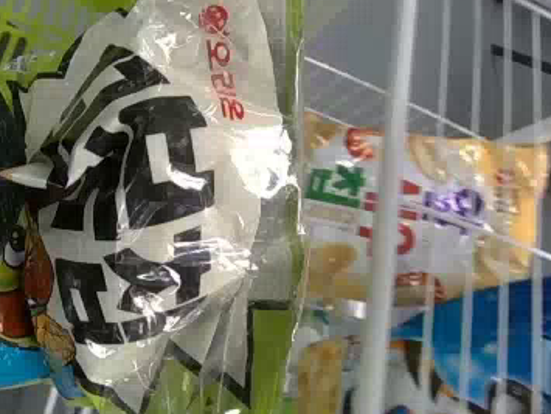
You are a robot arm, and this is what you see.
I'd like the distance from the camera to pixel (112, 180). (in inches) It's roughly 6.4 inches from the lens.
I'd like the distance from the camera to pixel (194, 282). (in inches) It's roughly 6.5 inches from the lens.
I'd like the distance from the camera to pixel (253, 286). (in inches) It's roughly 6.7 inches from the lens.
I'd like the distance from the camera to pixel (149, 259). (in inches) It's roughly 6.4 inches from the lens.
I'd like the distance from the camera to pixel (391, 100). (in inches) It's roughly 12.9 inches from the lens.
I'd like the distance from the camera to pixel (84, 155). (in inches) It's roughly 6.5 inches from the lens.
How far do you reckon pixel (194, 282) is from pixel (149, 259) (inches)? Around 0.6 inches, point to point.
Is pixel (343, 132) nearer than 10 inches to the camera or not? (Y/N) N
